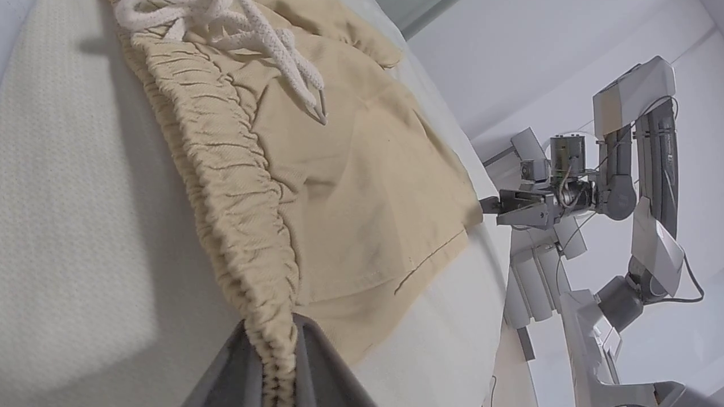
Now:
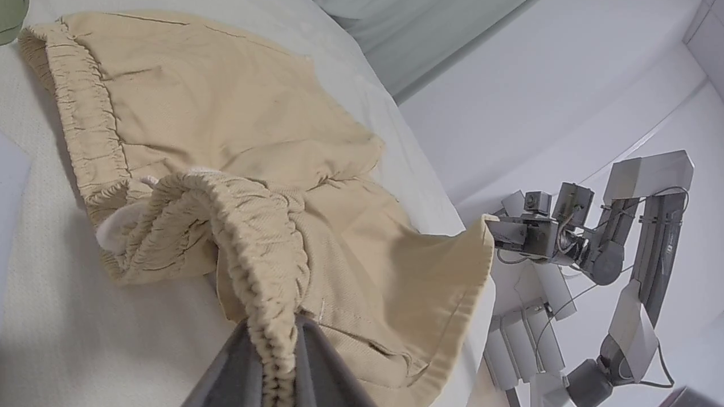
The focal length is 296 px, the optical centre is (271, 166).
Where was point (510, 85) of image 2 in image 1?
[518, 20]
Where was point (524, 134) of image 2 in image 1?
[533, 70]
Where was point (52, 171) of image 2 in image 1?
[62, 3]
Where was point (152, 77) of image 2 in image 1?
out of view
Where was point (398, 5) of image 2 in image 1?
out of view
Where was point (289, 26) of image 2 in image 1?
out of view
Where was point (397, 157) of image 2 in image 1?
[412, 76]
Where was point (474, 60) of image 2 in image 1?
out of view
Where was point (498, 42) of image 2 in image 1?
out of view
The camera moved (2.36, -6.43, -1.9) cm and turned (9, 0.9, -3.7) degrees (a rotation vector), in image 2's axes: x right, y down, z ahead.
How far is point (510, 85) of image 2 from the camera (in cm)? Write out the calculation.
Same point in image 1: (518, 20)
Lens distortion: too large to triangulate
Depth by eye ≈ 167.7 cm
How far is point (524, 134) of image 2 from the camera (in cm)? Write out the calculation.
Same point in image 1: (533, 70)
Lens distortion: too large to triangulate
Depth by eye ≈ 165.5 cm
